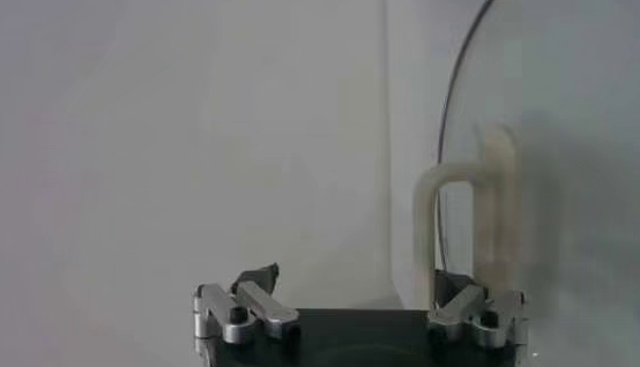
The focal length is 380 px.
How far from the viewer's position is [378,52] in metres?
0.488

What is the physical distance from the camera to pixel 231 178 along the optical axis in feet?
1.709

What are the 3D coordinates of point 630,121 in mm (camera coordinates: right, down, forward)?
(112, -22, 130)

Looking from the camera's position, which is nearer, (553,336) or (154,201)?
(553,336)

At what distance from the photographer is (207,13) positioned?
46.6 cm

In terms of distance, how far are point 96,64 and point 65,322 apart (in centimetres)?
36.5

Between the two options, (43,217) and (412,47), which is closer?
(412,47)

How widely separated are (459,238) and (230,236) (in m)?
0.342

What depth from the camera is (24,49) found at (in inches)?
18.16

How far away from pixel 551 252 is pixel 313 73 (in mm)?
378

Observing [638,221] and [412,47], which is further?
[412,47]

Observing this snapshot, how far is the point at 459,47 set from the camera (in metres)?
0.271

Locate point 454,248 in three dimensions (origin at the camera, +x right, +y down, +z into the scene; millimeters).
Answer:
(109, 52, 301)

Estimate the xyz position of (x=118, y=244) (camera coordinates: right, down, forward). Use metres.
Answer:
(-0.275, 0.083, 0.533)

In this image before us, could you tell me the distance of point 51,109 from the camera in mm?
482

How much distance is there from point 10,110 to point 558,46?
1.895 feet

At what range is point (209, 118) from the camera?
49.9cm

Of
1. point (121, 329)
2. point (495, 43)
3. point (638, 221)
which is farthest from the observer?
point (121, 329)

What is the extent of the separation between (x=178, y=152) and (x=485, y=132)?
15.60 inches

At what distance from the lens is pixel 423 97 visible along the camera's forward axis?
1.177 ft

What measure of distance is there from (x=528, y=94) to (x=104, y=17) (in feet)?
1.565

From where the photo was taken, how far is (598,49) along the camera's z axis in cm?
14.1

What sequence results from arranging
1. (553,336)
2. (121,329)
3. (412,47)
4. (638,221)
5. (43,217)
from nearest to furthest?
(638,221) < (553,336) < (412,47) < (43,217) < (121,329)
